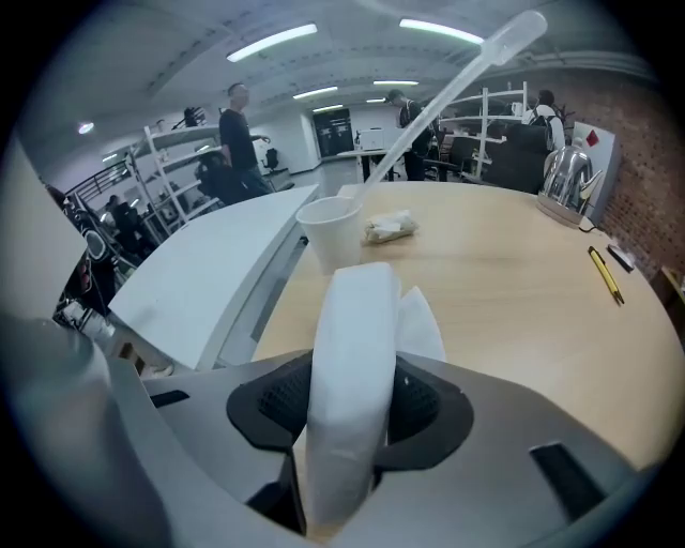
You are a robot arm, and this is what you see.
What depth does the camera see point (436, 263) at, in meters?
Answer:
Close to 0.184m.
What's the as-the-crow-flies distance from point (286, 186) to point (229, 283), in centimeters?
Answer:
Around 133.4cm, point to point.
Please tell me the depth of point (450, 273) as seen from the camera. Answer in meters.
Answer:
Point (450, 273) sits about 0.169m away.
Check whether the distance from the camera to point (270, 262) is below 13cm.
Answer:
no
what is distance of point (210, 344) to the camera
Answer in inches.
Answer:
Approximately 5.5in.
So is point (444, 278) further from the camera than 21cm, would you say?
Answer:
no
